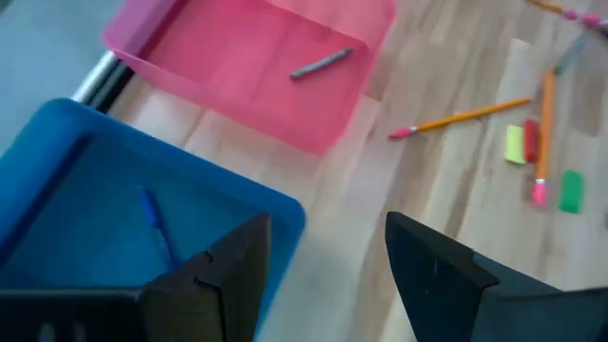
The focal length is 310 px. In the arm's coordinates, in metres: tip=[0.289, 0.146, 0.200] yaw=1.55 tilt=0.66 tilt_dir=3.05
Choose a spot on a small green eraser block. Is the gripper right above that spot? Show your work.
Small green eraser block: at (571, 199)
Spot straight below the gripper: (305, 257)
Error right in the image ~ 0.304 m
Error up in the image ~ 0.064 m
Image right, in the arm's axes = (cos(yaw), sin(yaw)) = (cos(1.55), sin(1.55)) = (0.021, 1.000)
Image up, in the arm's axes = (-sin(yaw), cos(yaw)) = (-1.000, 0.021)
Move = error right * image right + error up * image up = 0.304 * (0.021, 1.000) + 0.064 * (-1.000, 0.021) = (-0.058, 0.305) m
Target = tip + move = (0.289, 0.146) + (-0.058, 0.305) = (0.231, 0.451) m
Length of the move = sqrt((-0.058)**2 + 0.305**2) = 0.310 m
Lined up (within 0.02 m)? 0.310 >= 0.02, so no
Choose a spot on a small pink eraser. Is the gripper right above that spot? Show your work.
Small pink eraser: at (539, 196)
Spot straight below the gripper: (305, 257)
Error right in the image ~ 0.262 m
Error up in the image ~ 0.065 m
Image right, in the arm's axes = (cos(yaw), sin(yaw)) = (cos(1.55), sin(1.55)) = (0.021, 1.000)
Image up, in the arm's axes = (-sin(yaw), cos(yaw)) = (-1.000, 0.021)
Move = error right * image right + error up * image up = 0.262 * (0.021, 1.000) + 0.065 * (-1.000, 0.021) = (-0.059, 0.263) m
Target = tip + move = (0.289, 0.146) + (-0.059, 0.263) = (0.230, 0.409) m
Length of the move = sqrt((-0.059)**2 + 0.263**2) = 0.270 m
Lined up (within 0.02 m)? 0.270 >= 0.02, so no
